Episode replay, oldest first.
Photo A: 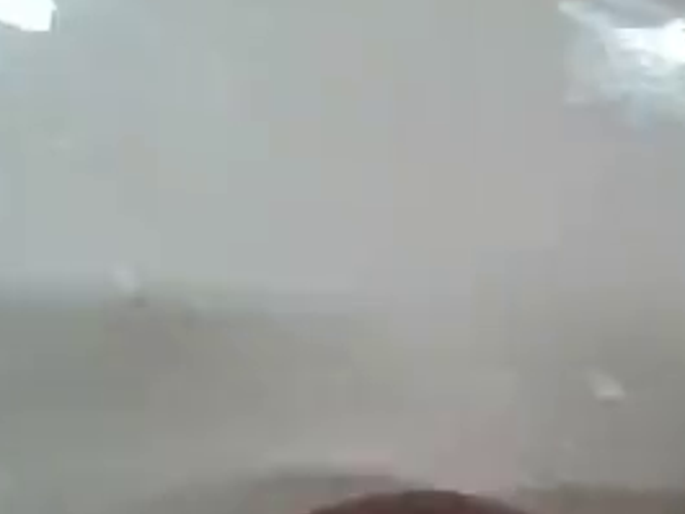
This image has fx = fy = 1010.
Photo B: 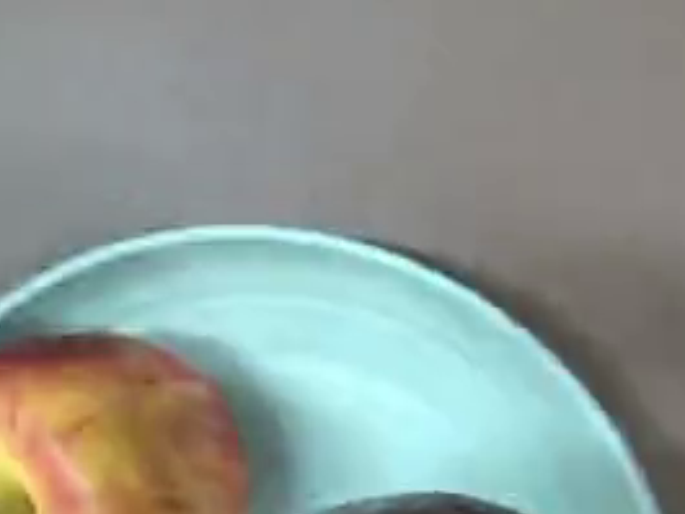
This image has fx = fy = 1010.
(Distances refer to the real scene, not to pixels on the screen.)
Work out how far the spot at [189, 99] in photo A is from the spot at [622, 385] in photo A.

About 9.8 centimetres, straight-line.

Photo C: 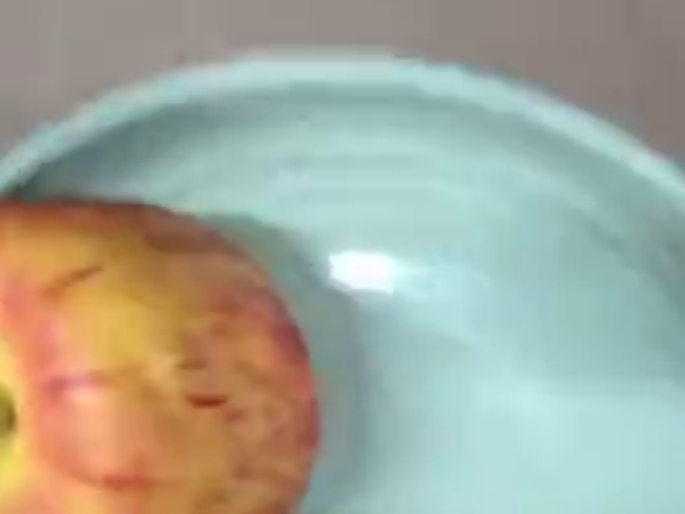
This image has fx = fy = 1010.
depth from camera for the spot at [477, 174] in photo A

Roughly 18.9 centimetres.

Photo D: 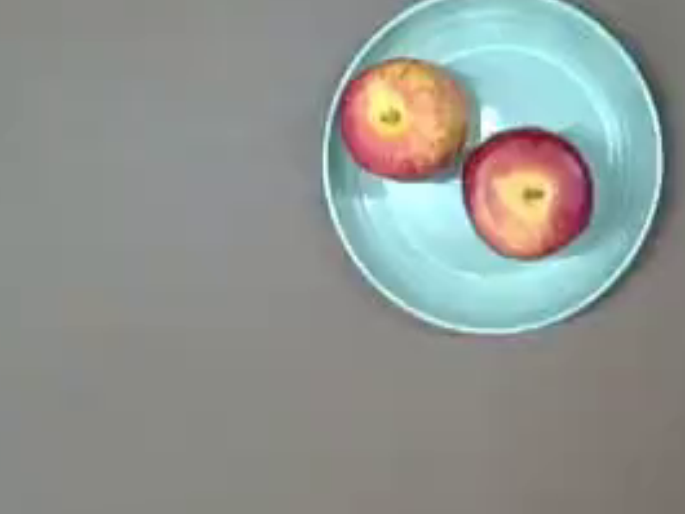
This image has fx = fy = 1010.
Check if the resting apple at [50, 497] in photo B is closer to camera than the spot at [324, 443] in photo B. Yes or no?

Yes

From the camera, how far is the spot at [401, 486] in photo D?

63.7 centimetres, roughly.

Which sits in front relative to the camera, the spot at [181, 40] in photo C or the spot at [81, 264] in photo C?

The spot at [81, 264] in photo C.

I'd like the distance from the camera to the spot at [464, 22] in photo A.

That's 18.7 centimetres.

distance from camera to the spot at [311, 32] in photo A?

19.0 centimetres from the camera.

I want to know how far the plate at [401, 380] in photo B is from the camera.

About 23.8 centimetres from the camera.

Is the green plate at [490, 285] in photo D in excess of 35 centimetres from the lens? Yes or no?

Yes

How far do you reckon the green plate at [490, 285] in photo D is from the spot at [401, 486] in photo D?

~14.5 centimetres

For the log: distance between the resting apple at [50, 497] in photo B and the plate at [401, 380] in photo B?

Roughly 8.2 centimetres in a straight line.

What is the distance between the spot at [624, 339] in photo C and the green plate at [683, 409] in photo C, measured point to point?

They're about 1.6 centimetres apart.

